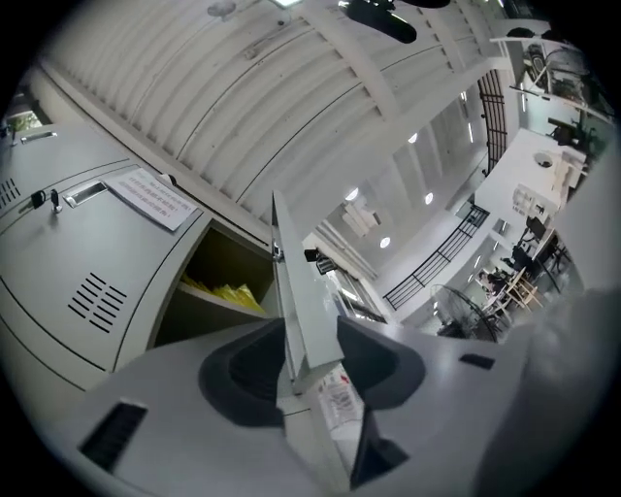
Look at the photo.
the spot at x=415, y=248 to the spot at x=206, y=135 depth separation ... 5.21 meters
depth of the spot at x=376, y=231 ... 5.58 meters
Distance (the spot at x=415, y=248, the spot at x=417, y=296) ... 2.22 meters
